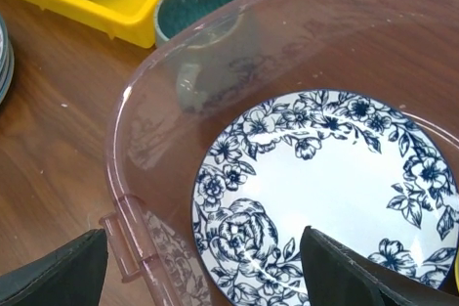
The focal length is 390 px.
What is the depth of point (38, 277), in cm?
9.4
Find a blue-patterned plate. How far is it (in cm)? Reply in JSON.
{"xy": [331, 160], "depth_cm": 34.3}
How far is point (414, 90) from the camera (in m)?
0.352
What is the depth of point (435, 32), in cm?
29.7
